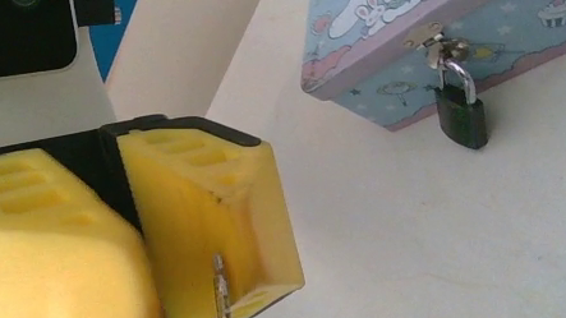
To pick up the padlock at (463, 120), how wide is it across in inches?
1.0

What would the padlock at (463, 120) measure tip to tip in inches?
1.9

